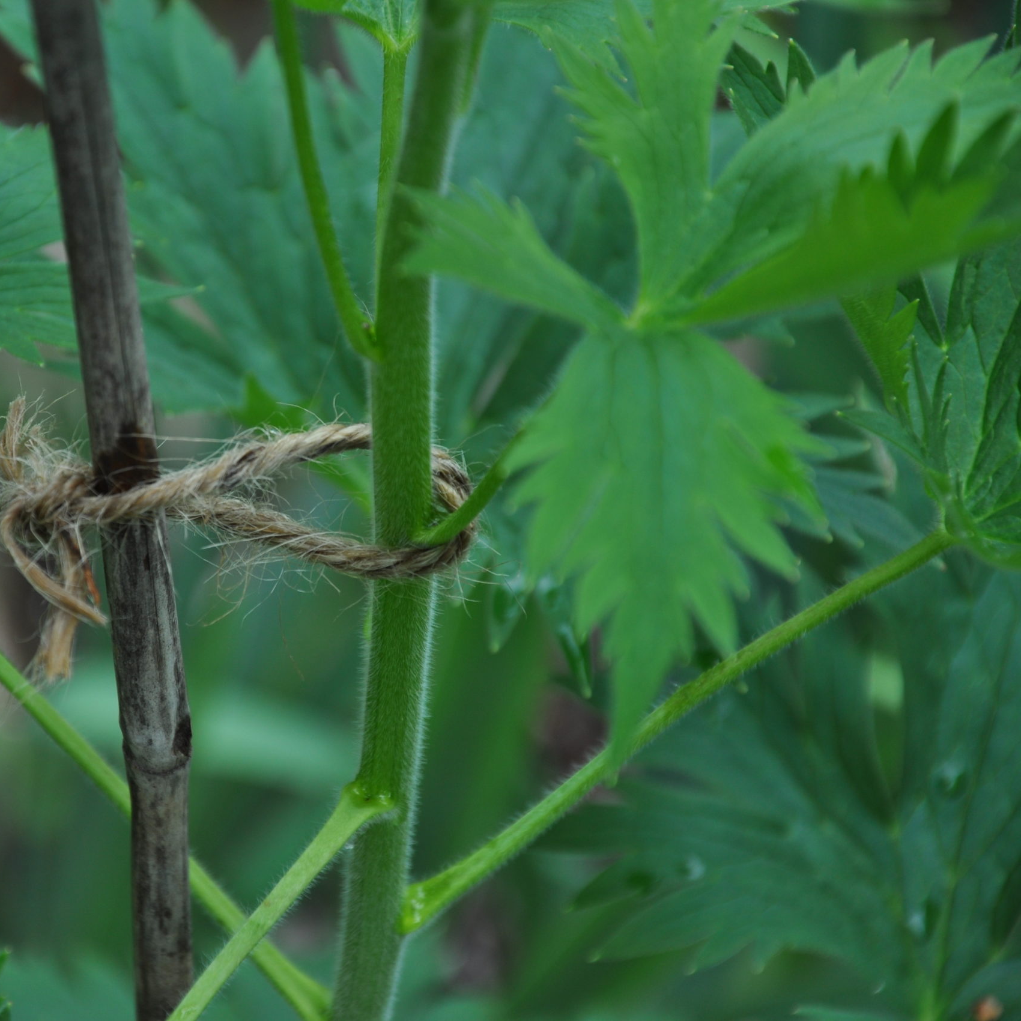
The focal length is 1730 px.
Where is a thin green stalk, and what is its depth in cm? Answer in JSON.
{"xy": [645, 734], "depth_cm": 27.7}
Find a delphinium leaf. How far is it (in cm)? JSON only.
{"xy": [659, 497], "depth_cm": 21.3}
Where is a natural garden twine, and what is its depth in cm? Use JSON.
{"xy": [185, 495], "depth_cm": 25.5}
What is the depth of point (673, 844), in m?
0.370
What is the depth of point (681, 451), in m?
0.215
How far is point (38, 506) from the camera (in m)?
0.268
